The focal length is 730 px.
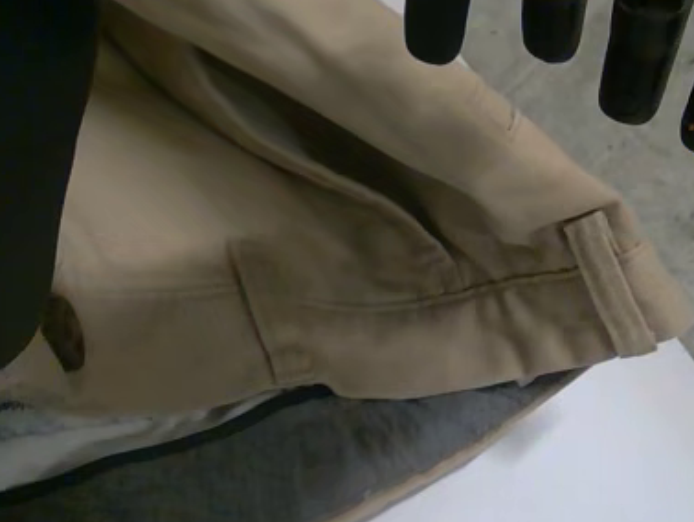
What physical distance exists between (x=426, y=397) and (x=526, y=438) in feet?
0.239

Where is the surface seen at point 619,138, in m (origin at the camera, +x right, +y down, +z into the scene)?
(0.244, -0.109, 0.638)

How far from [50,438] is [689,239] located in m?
0.569

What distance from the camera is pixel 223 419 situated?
226mm

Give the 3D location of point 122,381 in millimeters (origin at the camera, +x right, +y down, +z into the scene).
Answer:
(-63, 34, 208)

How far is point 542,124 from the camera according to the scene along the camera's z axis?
678 millimetres

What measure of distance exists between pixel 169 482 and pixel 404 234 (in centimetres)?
14.0

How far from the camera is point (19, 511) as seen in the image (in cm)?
17.0

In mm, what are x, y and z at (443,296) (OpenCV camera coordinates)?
(40, 15, 297)

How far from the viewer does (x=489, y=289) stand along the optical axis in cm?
29.6

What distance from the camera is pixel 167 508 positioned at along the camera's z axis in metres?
0.192

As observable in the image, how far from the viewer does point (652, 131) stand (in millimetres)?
621

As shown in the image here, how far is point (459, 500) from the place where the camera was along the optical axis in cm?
26.8

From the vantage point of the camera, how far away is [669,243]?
0.621 metres

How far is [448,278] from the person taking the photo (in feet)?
0.976
